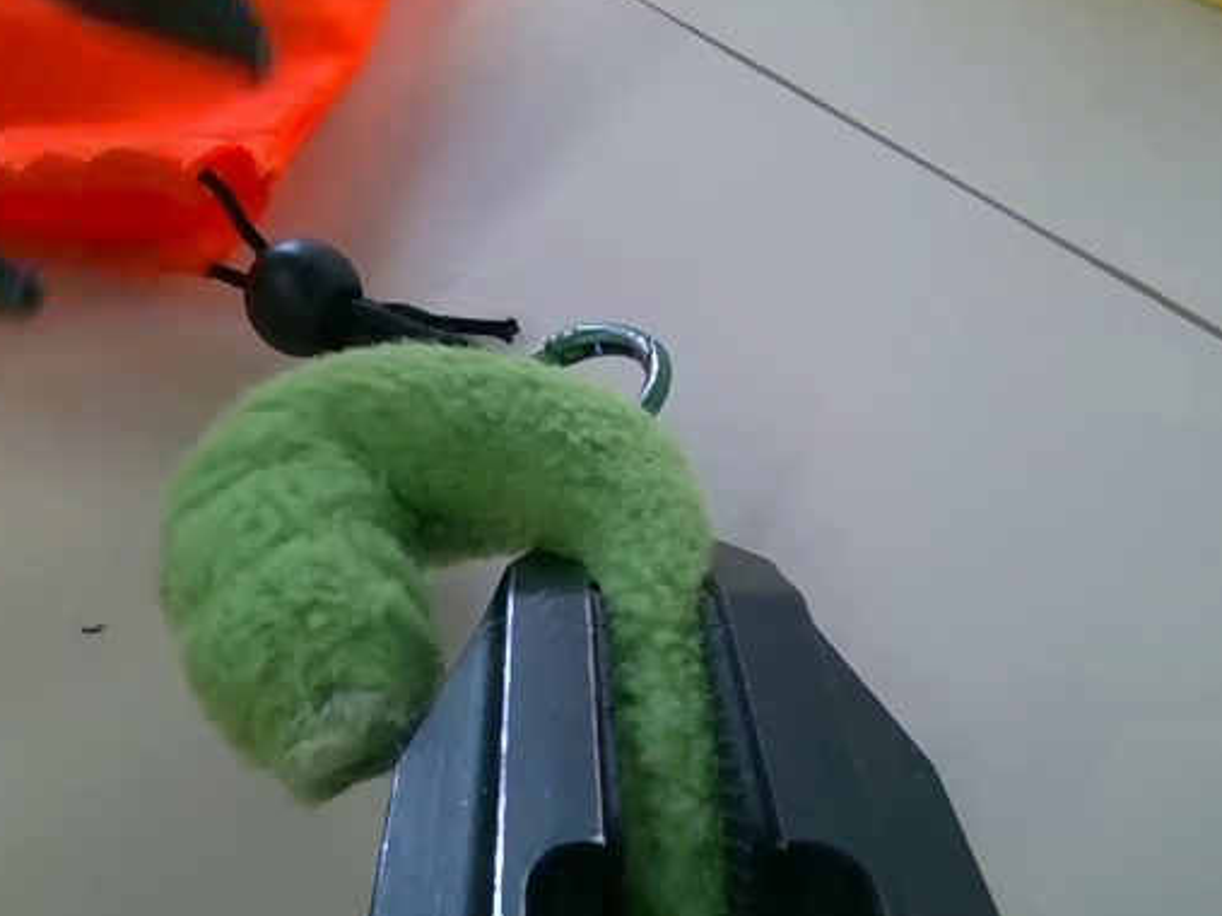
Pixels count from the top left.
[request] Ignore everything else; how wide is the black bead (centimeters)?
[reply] Approx. 1.5 centimeters.
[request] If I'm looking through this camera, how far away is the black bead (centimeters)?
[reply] Approx. 14.3 centimeters.
